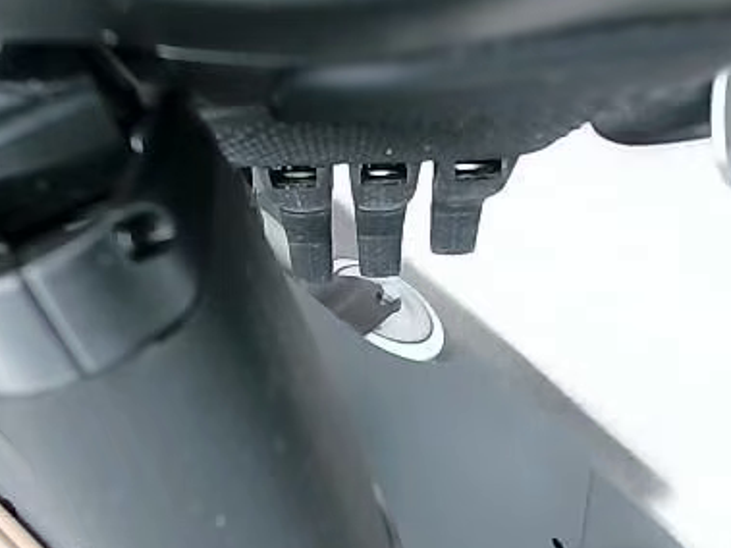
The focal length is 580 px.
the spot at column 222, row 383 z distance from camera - 6 cm
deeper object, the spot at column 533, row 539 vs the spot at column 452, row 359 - The spot at column 452, row 359
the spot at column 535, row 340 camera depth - 57 cm
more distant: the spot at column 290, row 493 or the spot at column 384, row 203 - The spot at column 384, row 203
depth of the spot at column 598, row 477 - 56 cm
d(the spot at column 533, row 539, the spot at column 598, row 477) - 17 cm
